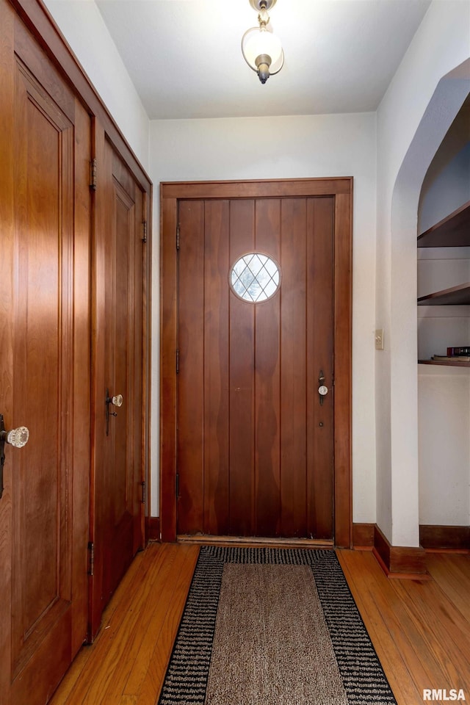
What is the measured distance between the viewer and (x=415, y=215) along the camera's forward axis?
6.45ft

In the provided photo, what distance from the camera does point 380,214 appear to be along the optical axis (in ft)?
6.98

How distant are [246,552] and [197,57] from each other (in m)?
2.60

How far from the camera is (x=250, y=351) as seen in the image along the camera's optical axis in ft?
7.34

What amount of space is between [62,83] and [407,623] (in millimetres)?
2495

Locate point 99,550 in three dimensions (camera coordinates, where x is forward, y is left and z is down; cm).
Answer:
(156, 57, 84)

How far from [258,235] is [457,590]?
7.00 ft

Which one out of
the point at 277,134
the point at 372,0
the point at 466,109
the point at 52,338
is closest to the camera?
the point at 52,338

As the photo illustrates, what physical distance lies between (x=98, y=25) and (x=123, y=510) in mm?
2185

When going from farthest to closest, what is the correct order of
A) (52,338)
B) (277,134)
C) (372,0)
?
(277,134)
(372,0)
(52,338)

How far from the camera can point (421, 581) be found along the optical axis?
73.7 inches

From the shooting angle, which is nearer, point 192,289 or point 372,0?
point 372,0

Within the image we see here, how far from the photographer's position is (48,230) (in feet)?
3.96

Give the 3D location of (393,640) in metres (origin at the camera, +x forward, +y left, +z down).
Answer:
(1.50, -0.64, 1.16)

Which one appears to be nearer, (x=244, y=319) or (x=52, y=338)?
(x=52, y=338)

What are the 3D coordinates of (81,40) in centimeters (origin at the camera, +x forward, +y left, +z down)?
(138, 57, -116)

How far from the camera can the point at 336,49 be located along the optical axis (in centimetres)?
171

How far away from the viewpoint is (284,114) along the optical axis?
2.19 metres

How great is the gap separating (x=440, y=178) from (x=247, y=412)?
5.77 ft

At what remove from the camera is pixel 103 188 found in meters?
1.59

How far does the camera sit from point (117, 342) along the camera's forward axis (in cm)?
179

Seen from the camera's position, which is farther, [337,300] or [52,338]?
[337,300]

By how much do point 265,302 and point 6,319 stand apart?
4.89ft
